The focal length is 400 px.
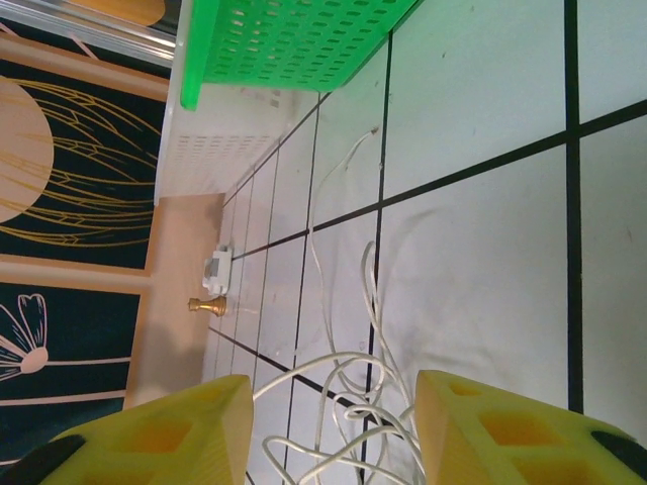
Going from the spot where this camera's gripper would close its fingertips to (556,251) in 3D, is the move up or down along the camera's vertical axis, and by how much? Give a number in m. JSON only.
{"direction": "up", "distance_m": 0.033}

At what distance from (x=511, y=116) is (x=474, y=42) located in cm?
4.1

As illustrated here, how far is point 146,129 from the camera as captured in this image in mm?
710

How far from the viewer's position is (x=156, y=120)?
0.718 meters

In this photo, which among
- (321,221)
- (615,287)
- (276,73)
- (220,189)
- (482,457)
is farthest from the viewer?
(220,189)

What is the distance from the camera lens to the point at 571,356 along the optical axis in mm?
101

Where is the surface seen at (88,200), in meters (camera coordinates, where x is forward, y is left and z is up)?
(0.664, 0.393, 0.077)

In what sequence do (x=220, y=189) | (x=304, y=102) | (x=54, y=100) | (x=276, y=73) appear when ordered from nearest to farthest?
(x=276, y=73) → (x=304, y=102) → (x=220, y=189) → (x=54, y=100)

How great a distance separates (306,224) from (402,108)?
122 mm

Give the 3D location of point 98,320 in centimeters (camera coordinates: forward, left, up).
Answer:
(65.2, 36.9, -12.2)

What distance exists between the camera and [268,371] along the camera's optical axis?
1.074 feet

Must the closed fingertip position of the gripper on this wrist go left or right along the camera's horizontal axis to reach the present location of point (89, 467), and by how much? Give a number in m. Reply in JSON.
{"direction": "left", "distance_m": 0.036}

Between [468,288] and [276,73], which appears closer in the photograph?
[468,288]

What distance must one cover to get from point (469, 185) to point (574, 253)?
0.048 m

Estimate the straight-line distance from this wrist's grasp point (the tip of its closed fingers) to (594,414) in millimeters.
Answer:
63

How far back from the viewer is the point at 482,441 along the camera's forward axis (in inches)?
2.42

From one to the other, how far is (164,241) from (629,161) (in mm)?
704

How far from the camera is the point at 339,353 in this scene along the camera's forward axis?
0.198m

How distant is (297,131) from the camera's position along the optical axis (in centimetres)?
34.4

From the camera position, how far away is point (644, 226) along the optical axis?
90mm

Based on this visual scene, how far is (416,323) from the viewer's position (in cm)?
16.1

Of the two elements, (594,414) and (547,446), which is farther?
(594,414)

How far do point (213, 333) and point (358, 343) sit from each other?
434 millimetres

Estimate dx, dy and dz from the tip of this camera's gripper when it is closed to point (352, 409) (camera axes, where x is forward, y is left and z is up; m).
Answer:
(0.093, -0.012, -0.042)

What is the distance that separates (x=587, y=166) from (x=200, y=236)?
27.13 inches

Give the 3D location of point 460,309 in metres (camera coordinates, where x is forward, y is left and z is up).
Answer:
(0.140, -0.048, -0.022)

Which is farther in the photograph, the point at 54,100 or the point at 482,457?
the point at 54,100
